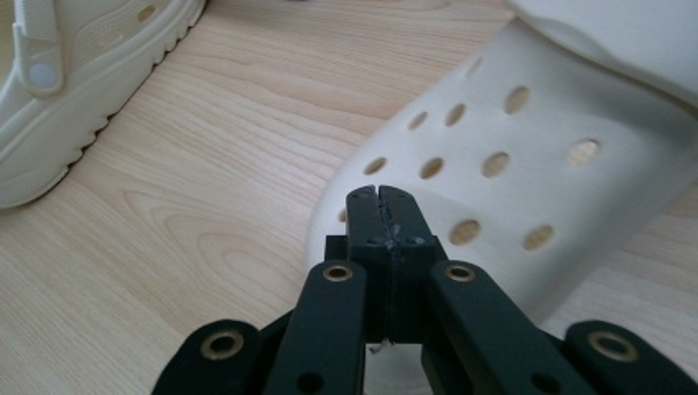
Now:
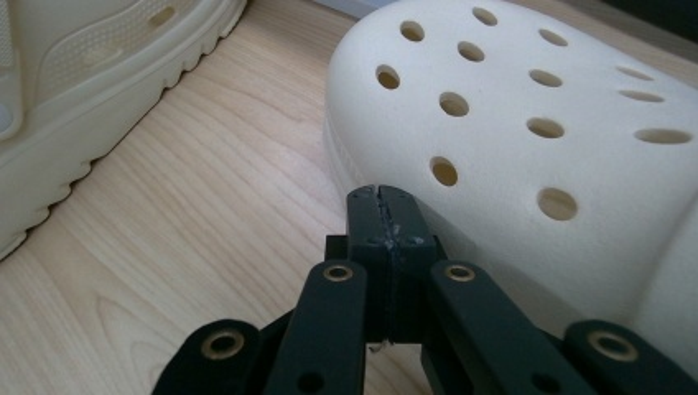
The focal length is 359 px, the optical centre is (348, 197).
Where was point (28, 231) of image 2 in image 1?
[69, 166]
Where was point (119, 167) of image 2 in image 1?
[128, 117]
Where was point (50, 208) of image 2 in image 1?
[82, 149]
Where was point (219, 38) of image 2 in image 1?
[189, 27]
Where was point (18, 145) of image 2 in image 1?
[61, 98]
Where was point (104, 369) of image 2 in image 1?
[134, 228]
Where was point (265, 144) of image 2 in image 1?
[228, 81]
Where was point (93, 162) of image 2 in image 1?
[109, 117]
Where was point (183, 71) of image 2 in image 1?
[165, 51]
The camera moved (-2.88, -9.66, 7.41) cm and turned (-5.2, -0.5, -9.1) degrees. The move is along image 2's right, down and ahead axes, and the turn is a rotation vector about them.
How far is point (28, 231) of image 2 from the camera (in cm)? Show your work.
In image 1: (69, 166)
Lens distortion: small
Without the rotation = (69, 166) rotated by (5.2, 0.5, 9.1) degrees = (80, 89)
Shift in y = 89 - 231 = -142 px
Pixels from centre = 89 - 197 = -108 px
Depth = (focal length * move down - pixels from centre * move ahead) / shift = (359 * (-9.66) - (-108) * 7.41) / (-142) = (-3467.94 - (-800.28)) / (-142) = -2667.66 / (-142) = 18.8 cm
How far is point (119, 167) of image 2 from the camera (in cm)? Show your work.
In image 1: (128, 117)
Lens distortion: small
Without the rotation = (128, 117) rotated by (5.2, 0.5, 9.1) degrees = (144, 48)
Shift in y = 48 - 167 = -119 px
Pixels from centre = 48 - 197 = -149 px
Depth = (focal length * move down - pixels from centre * move ahead) / shift = (359 * (-9.66) - (-149) * 7.41) / (-119) = (-3467.94 - (-1104.09)) / (-119) = -2363.85 / (-119) = 19.9 cm
